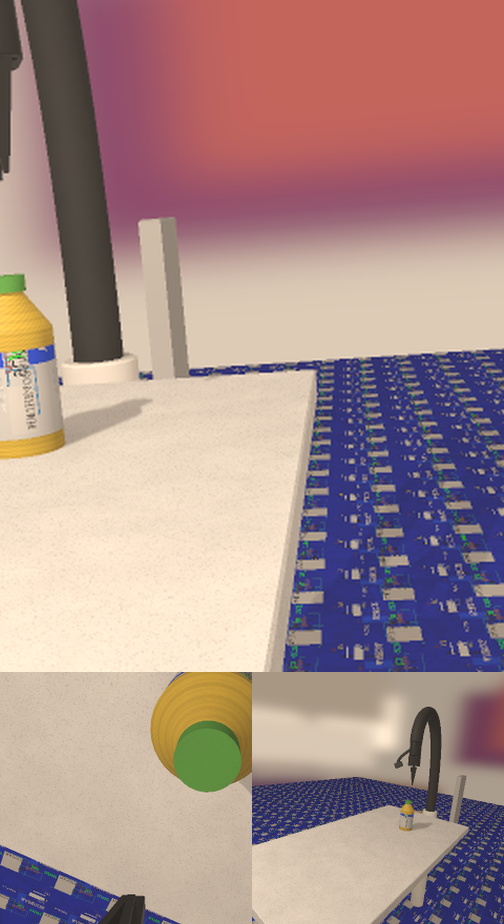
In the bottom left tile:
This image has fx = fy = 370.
Point [12, 847] sits 40.2 centimeters from the camera.
Of the bottle seen at [210, 715] and point [69, 737], the one sitting further away is point [69, 737].
Point [120, 700] appears at a camera distance of 30.5 centimeters.
From the lens, point [179, 780] is about 32.5 centimeters away.
